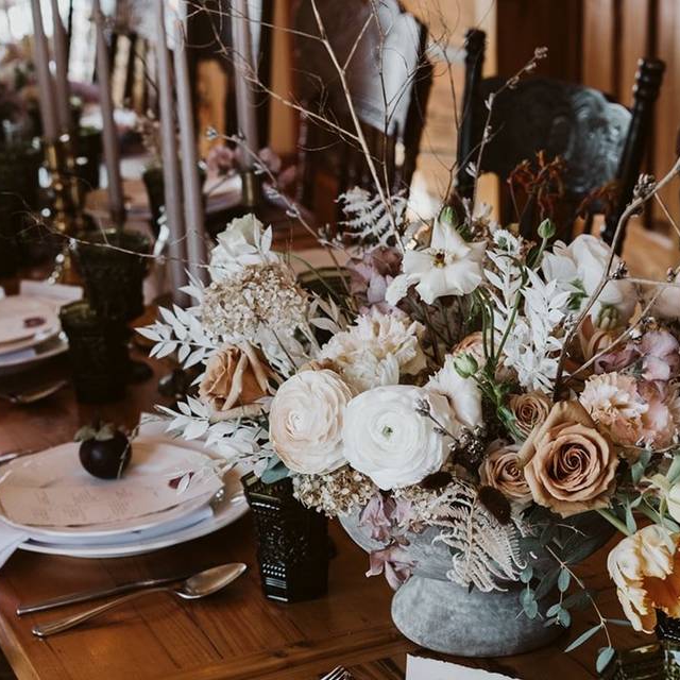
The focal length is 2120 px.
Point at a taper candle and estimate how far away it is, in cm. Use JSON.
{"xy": [189, 159], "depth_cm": 241.3}
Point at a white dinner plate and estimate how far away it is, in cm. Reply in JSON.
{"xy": [132, 482], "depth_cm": 228.2}
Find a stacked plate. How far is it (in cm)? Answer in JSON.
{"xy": [117, 506], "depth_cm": 222.4}
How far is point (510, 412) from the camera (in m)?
1.811
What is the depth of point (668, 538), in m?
1.757
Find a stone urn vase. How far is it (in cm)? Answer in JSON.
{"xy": [472, 608], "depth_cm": 195.0}
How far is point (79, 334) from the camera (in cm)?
257.7
